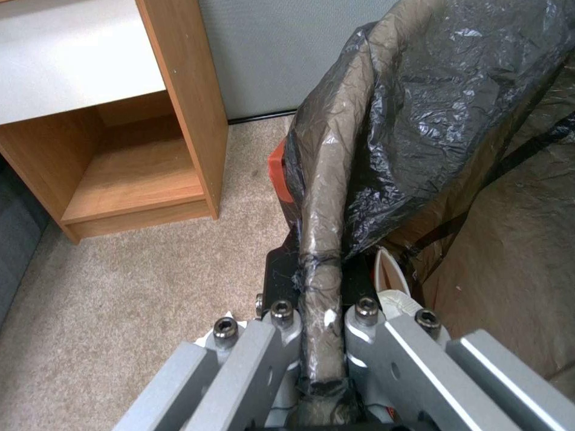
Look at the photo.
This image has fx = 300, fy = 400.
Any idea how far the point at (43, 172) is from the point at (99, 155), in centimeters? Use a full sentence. The point at (99, 155) lies at a distance from the point at (43, 172) of about 17.3 centimeters.
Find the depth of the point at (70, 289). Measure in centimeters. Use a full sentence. Relative to the camera, the point at (70, 289) sits at a depth of 69.3 centimeters.
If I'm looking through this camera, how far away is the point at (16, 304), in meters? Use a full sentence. Relative to the camera, the point at (16, 304) sits at a depth of 0.691 meters.
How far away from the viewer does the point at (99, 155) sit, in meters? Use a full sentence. From where the picture was taken, the point at (99, 155) is about 0.848 meters away.
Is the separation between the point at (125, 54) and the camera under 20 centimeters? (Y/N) N
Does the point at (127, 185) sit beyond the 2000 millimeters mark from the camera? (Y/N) N
